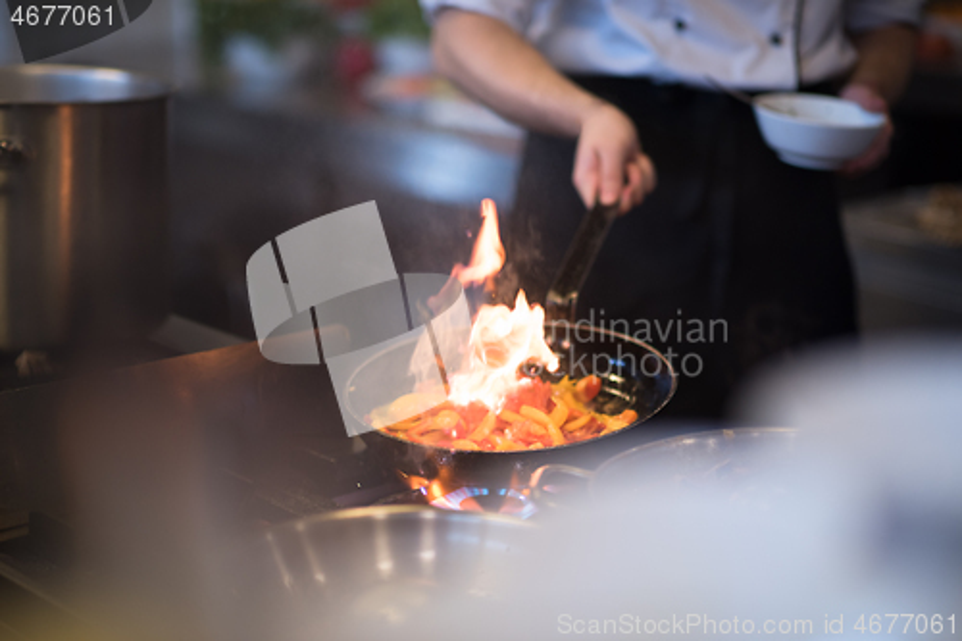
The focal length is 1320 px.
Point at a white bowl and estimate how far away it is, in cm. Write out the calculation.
Position in the image: (816, 129)
Edge pixels: (755, 116), (874, 137)
Apparent span = sqrt((874 - 755)^2 + (137 - 116)^2) = 121 px
Actual span: about 13.0 cm
Distance = focal length * actual span / apparent span = 1320 * 13.0 / 121 = 141.8 cm
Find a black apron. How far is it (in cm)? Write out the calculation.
Position in the image: (697, 243)
Edge pixels: (528, 139), (851, 332)
Apparent span = sqrt((851 - 528)^2 + (332 - 139)^2) = 376 px
Actual span: about 44.5 cm
Distance = focal length * actual span / apparent span = 1320 * 44.5 / 376 = 156.2 cm
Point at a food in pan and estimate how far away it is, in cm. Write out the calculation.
Position in the image: (512, 420)
Edge pixels: (376, 426), (632, 410)
Apparent span = sqrt((632 - 376)^2 + (426 - 410)^2) = 256 px
Actual span: about 20.4 cm
Distance = focal length * actual span / apparent span = 1320 * 20.4 / 256 = 105.2 cm
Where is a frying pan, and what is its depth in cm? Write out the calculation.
Position in the image: (576, 358)
Edge pixels: (391, 466), (626, 335)
Apparent span = sqrt((626 - 391)^2 + (466 - 335)^2) = 269 px
Actual span: about 23.2 cm
Distance = focal length * actual span / apparent span = 1320 * 23.2 / 269 = 113.8 cm
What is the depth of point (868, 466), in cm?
95.4
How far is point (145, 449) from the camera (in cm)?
101.5
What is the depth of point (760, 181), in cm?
157.3
